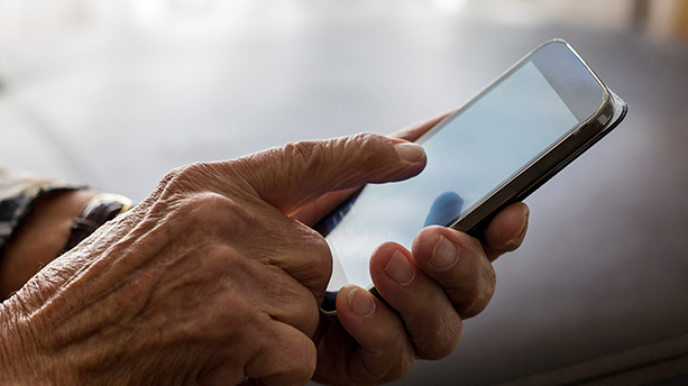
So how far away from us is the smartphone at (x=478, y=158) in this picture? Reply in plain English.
That's 305 mm.
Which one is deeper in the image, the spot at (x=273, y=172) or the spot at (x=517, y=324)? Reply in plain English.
The spot at (x=517, y=324), it's more distant.
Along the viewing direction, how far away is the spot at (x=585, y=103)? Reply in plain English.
Depth: 279 mm.
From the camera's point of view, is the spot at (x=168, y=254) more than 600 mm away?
no
